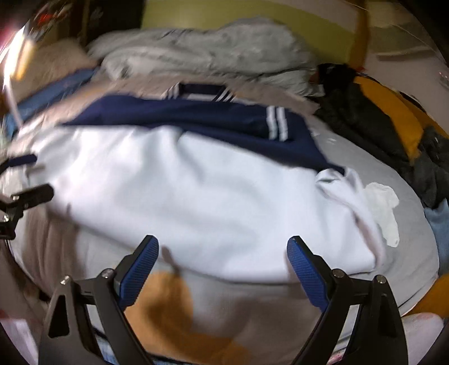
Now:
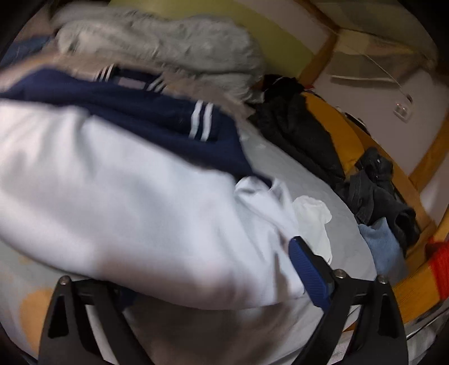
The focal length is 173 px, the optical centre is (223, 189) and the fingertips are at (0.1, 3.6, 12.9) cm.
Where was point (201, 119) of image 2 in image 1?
[277, 123]
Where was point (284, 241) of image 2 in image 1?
[359, 222]
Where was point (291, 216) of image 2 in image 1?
[364, 200]
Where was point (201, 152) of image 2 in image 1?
[284, 152]
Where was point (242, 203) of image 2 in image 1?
[323, 190]
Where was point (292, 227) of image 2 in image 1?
[366, 210]
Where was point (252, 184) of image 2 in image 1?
[330, 174]
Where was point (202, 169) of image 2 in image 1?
[289, 167]
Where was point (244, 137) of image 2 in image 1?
[316, 133]
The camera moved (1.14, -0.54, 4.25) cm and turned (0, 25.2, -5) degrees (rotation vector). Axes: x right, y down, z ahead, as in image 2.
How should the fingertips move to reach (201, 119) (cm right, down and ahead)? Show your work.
Same point in image 1: (277, 123)
Lens distortion: small
Without the rotation = (277, 123) rotated by (0, -25.2, 5) degrees = (204, 127)
Disparity in y = 127 - 119 = 8 px, too small to triangulate
Estimated depth: about 25.4 cm
Right of the camera: about -3.4 cm
Down from the camera: about -11.0 cm
From the fingertips = (right, down, depth) - fingertips = (-3.4, -11.0, 25.4) - (0.1, 3.6, 12.9) = (-3.5, -14.6, 12.5) cm
Would the fingertips close on that exact spot? no
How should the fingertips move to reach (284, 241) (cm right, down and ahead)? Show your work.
Same point in image 1: (359, 222)
Lens distortion: too large to triangulate
Estimated depth: about 13.9 cm
Right of the camera: about 5.4 cm
Down from the camera: about 4.5 cm
From the fingertips = (right, down, depth) - fingertips = (5.4, 4.5, 13.9) - (0.1, 3.6, 12.9) = (5.3, 0.9, 1.0) cm
Would the fingertips close on that exact spot? no
